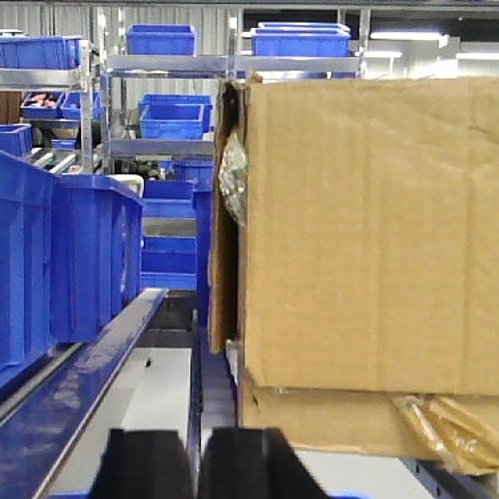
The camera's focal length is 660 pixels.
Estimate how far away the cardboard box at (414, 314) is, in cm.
32.6
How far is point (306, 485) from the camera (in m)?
0.094
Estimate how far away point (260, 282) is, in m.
0.328
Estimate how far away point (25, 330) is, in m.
0.523
